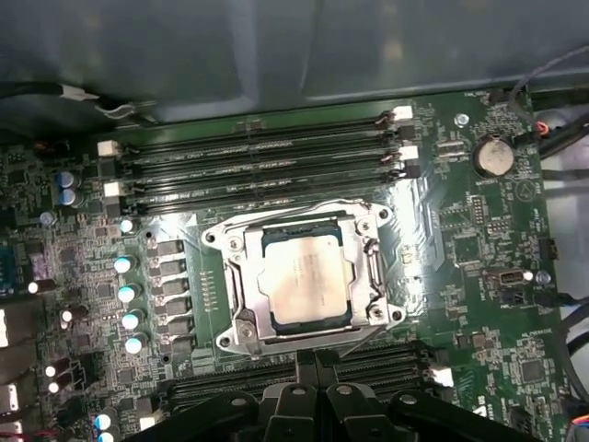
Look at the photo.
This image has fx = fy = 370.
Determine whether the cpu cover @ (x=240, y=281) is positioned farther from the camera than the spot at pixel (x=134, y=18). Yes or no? Yes.
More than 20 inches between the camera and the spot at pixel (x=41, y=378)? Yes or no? No.
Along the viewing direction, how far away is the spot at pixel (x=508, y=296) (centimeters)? About 20.4 centimeters.
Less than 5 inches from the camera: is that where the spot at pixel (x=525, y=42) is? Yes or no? No.
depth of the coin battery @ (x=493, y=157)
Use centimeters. About 19.9 centimeters.
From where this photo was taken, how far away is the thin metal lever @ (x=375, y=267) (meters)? About 0.194 meters.
